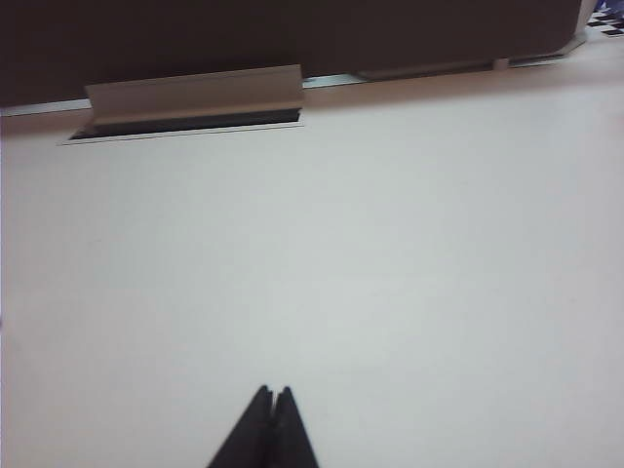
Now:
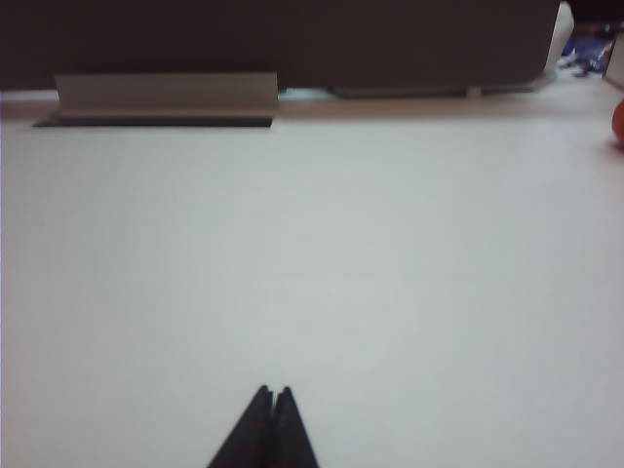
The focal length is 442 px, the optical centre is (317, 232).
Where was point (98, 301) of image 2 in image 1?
[163, 317]
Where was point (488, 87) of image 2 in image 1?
[516, 56]
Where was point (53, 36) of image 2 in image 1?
[79, 46]
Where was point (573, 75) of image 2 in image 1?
[605, 33]
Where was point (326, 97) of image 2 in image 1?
[351, 80]
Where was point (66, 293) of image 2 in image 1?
[133, 311]
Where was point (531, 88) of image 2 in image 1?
[562, 53]
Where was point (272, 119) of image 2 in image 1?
[298, 112]
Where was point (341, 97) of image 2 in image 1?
[365, 80]
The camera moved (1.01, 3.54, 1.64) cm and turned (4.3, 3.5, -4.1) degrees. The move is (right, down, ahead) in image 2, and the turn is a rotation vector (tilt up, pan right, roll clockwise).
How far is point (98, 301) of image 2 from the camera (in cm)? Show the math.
Same point in image 1: (163, 317)
Lens distortion: small
Corrected for the turn = (163, 317) rotated by (-4.3, -3.5, 4.1) degrees = (122, 342)
Shift in y = 342 − 301 = 41 px
Pixels from centre = 342 − 232 = 110 px
Depth = (focal length × move down − pixels from centre × move ahead) / shift = (442 × 3.54 − 110 × 1.64) / 41 = (1564.68 − 180.4) / 41 = 1384.28 / 41 = 33.8 cm
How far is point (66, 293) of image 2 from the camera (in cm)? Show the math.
Same point in image 1: (133, 311)
Lens distortion: small
Corrected for the turn = (133, 311) rotated by (-4.3, -3.5, 4.1) degrees = (91, 333)
Shift in y = 333 − 293 = 40 px
Pixels from centre = 333 − 232 = 101 px
Depth = (focal length × move down − pixels from centre × move ahead) / shift = (442 × 3.54 − 101 × 1.64) / 40 = (1564.68 − 165.64) / 40 = 1399.04 / 40 = 35.0 cm
